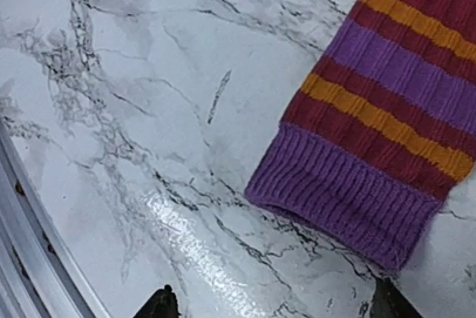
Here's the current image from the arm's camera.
A caption banner slides in from one edge of the photo. From which edge, bottom or top, must it come to cover the sock at [385, 124] before the purple cuff? Answer: Top.
From the camera's viewpoint, on which side of the purple cuff is the sock at [385, 124] not located: right or left? Answer: Left.
Seen from the wrist camera, if the sock at [385, 124] were carried over to a box held by the gripper, which way would the sock at [385, 124] move, left or right? Answer: Left.
